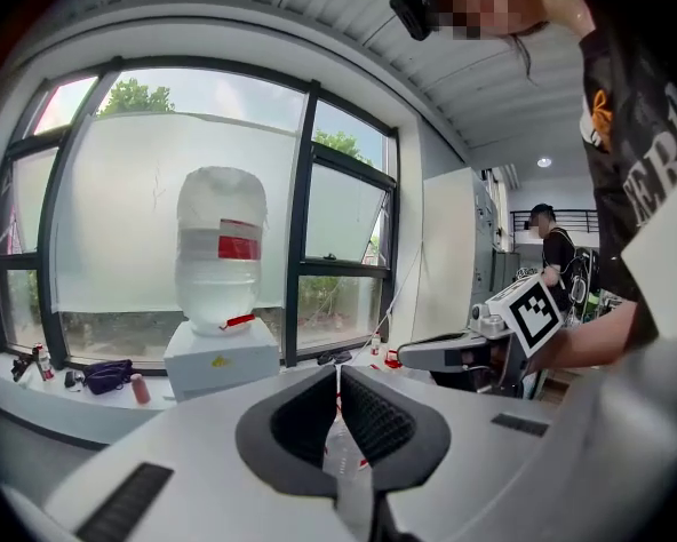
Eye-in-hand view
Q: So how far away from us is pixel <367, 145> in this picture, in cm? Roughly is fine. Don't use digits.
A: one hundred forty-four centimetres
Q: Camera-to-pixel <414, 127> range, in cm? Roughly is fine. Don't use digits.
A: one hundred thirty-five centimetres
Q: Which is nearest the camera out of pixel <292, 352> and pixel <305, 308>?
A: pixel <292, 352>
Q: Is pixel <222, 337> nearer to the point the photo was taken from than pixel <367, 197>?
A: yes
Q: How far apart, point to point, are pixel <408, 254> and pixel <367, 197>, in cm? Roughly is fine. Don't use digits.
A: sixty-one centimetres
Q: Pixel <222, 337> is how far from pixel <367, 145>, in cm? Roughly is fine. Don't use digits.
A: one hundred eighty-two centimetres
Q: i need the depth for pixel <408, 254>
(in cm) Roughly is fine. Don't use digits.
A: one hundred forty-three centimetres
